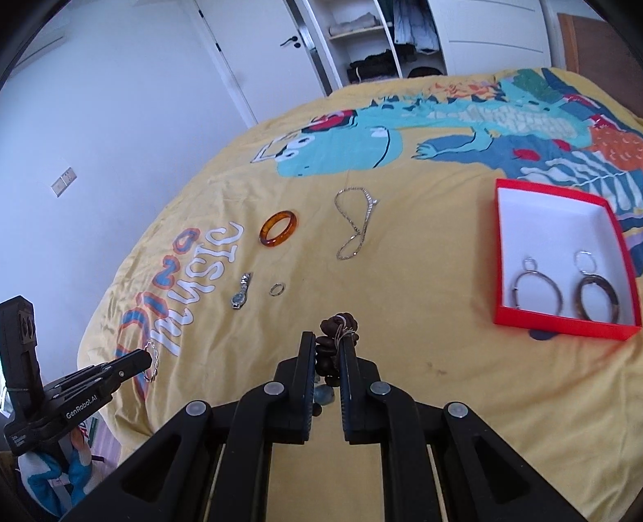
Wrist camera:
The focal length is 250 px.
[request] Tell me how far into the scene the point at (448, 81) sits, measured from the camera. In cm, please. Just the number.
[reply] 77.5
[request] Depth-wise, how much farther is the point at (180, 232) than the point at (291, 313) (cm)? Just the number.
[reply] 28.5
[request] Check whether the distance from the camera to the point at (291, 170) exceeds 24 cm.
[reply] Yes
[request] What's the 3D distance the point at (170, 289) to the point at (180, 232) (cm)? Just the number.
[reply] 22.5
[request] camera distance: the point at (147, 104) less than the point at (170, 289)?
[reply] No
[request] What's the depth of the point at (205, 249) in this frame (cm)? Just the number.
[reply] 47.4
